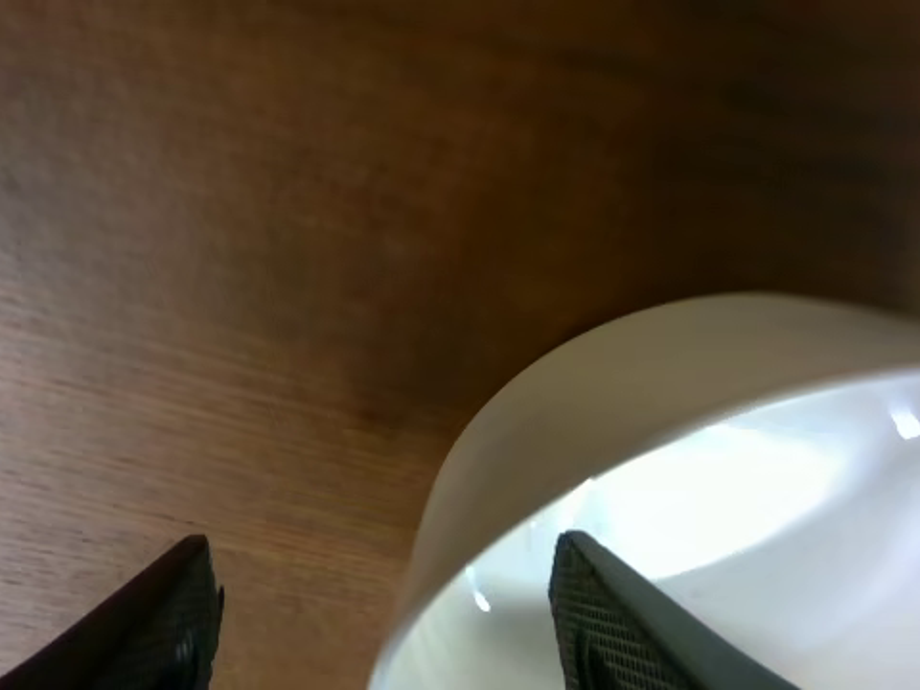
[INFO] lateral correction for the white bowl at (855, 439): right
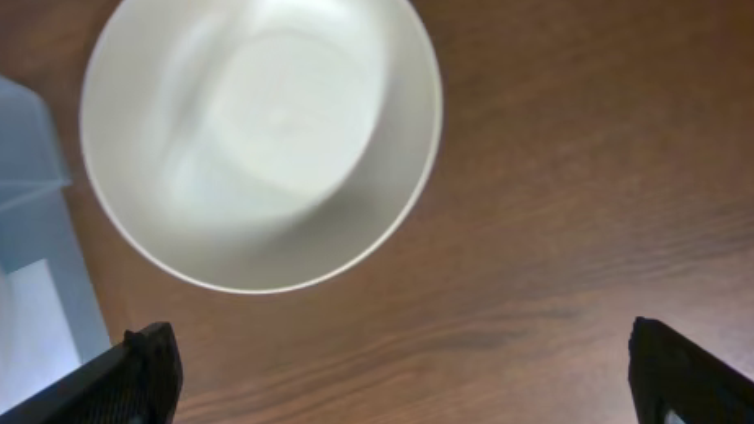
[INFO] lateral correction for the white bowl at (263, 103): left
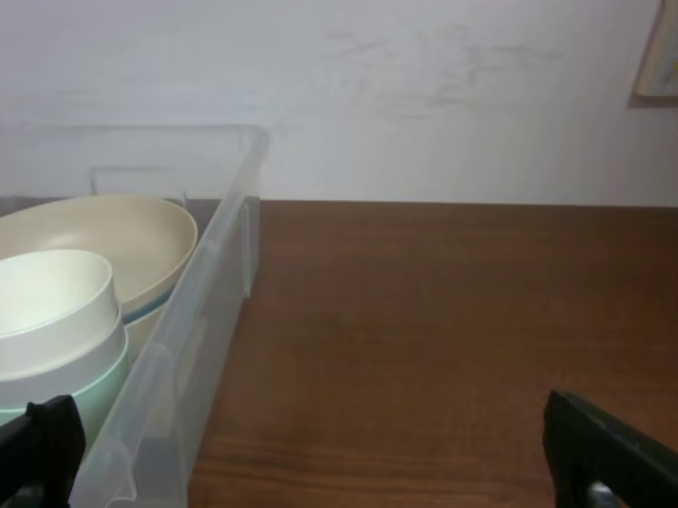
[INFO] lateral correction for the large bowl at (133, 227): left
